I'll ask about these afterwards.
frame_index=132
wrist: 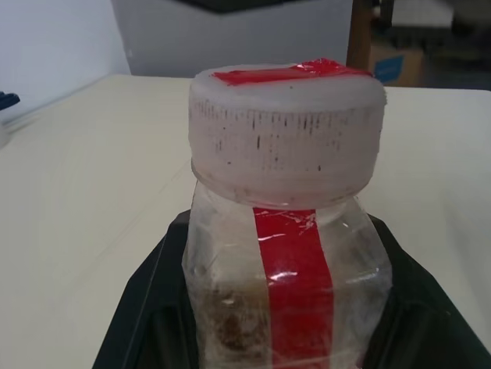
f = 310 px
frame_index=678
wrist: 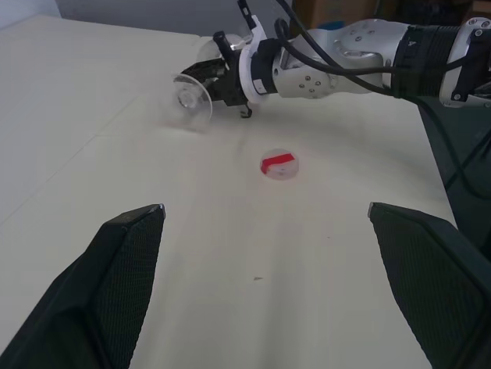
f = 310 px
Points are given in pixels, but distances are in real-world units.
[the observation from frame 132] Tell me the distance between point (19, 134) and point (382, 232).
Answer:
Around 619 millimetres.
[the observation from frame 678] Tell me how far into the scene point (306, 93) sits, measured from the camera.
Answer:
Somewhere near 326 millimetres.
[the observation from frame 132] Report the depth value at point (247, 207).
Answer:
The camera is 63 millimetres from point (247, 207).
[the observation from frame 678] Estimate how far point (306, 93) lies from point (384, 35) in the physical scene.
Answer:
Just about 89 millimetres.
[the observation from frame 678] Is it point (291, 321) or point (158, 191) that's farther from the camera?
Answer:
Point (158, 191) lies farther out.
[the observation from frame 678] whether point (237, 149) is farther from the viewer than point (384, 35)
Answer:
Yes.
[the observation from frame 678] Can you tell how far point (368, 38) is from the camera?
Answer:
Somewhere near 275 millimetres.
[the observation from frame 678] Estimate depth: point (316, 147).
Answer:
Somewhere near 361 millimetres.
